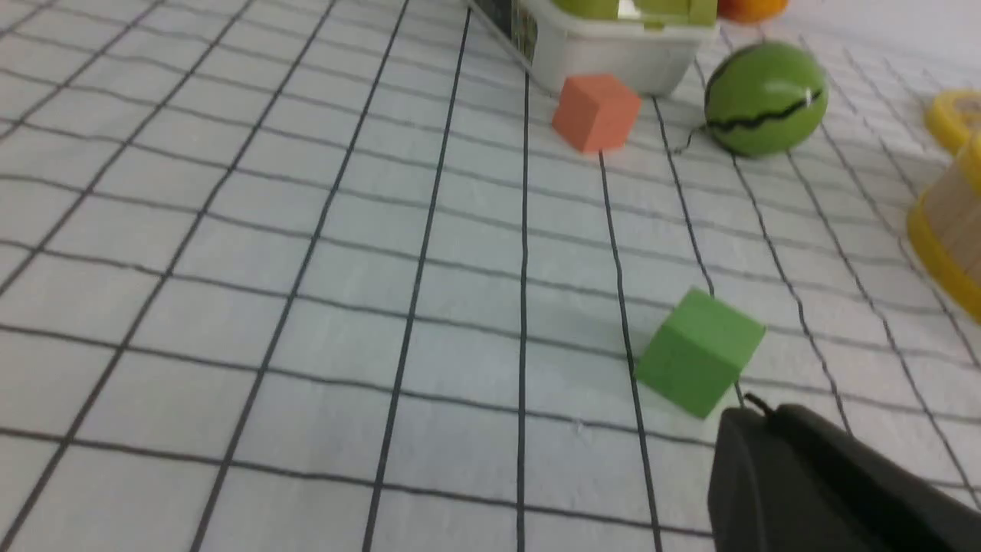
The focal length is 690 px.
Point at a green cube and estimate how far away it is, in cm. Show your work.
Pixel: (707, 340)
Edges: (669, 399), (728, 306)
Span in pixels = sqrt((728 - 669)^2 + (399 - 306)^2) = 110 px
Real span ≈ 4.5 cm
Distance from the camera = focal length * real span / span in pixels = 690 * 4.5 / 110 = 28.2 cm
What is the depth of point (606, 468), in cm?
24.9
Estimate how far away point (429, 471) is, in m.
0.231
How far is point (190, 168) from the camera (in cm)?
31.9
